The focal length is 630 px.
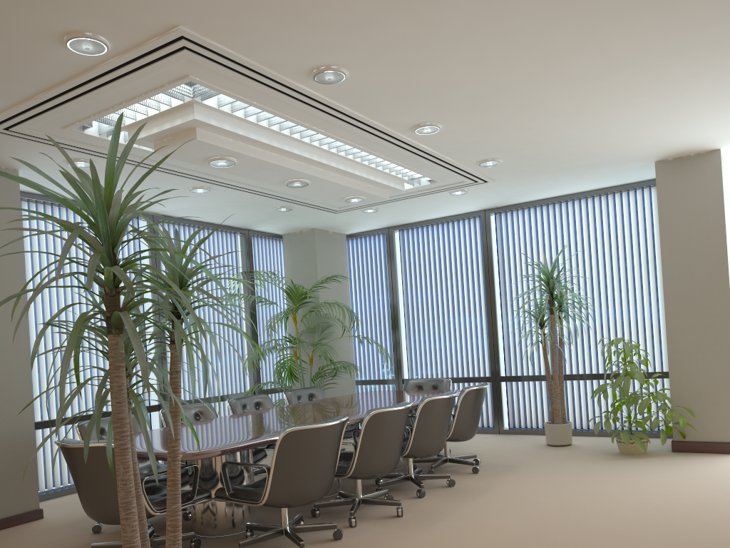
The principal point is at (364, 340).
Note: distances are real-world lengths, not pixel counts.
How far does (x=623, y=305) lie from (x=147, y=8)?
6.38m

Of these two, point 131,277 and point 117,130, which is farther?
point 131,277

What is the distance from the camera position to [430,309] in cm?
913

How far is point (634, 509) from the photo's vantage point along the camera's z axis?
460 cm

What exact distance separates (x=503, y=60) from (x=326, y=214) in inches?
175

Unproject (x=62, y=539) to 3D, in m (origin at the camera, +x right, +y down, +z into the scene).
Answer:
(-2.31, 1.51, 4.79)

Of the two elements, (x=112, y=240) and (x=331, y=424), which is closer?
(x=112, y=240)

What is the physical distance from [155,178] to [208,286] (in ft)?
7.87

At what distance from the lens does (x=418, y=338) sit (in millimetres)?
9294

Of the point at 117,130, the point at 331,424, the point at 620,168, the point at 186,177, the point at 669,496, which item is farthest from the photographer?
the point at 620,168

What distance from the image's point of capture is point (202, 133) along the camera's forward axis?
450 cm

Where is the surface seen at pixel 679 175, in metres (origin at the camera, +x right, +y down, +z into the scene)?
(3.23, -1.69, 6.46)

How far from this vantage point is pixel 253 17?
3.23 m

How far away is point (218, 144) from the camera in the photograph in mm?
4634

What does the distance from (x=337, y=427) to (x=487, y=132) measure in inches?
113

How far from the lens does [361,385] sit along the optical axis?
9.87 m

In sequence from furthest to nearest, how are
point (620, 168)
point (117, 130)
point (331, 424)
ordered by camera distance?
1. point (620, 168)
2. point (331, 424)
3. point (117, 130)

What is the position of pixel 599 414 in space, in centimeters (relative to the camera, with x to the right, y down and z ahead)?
(296, 92, 792)

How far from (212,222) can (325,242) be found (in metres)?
1.73

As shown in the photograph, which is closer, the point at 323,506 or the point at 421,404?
the point at 323,506

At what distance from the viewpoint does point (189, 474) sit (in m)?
4.71

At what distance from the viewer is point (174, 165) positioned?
18.5 ft

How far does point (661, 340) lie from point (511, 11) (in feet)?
17.4
